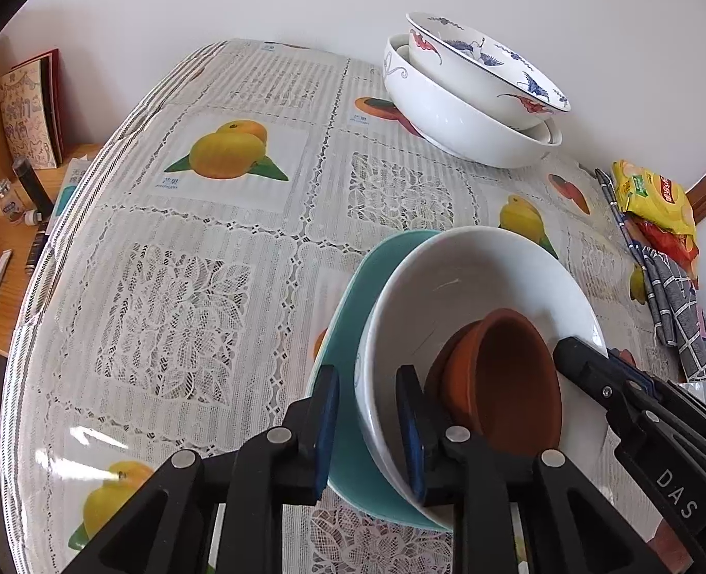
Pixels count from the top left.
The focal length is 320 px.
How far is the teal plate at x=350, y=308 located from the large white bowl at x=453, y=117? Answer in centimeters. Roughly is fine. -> 17 cm
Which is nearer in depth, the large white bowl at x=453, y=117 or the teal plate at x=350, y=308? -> the teal plate
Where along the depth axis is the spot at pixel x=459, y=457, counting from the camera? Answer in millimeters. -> 67 mm
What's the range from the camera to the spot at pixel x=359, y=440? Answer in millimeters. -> 108 mm
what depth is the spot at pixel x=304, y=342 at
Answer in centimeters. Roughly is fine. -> 16 cm
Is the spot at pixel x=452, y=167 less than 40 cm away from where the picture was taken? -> yes
